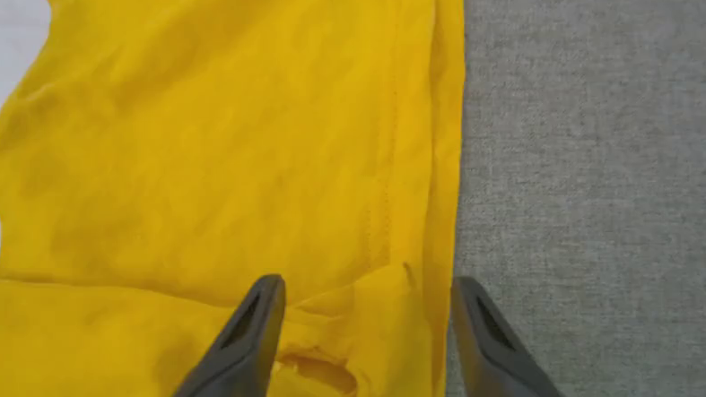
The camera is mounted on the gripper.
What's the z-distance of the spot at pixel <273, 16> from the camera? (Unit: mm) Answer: 161 mm.
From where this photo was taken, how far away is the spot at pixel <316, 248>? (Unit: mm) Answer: The camera is 132 mm from the spot at pixel <316, 248>.
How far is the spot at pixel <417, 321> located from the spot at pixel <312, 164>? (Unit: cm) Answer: Around 5.9 cm, point to point.
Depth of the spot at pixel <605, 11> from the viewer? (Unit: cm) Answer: Maybe 15.7 cm.
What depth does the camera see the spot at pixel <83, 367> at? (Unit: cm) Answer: Around 11.9 cm.
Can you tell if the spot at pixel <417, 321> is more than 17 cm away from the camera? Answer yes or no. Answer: no
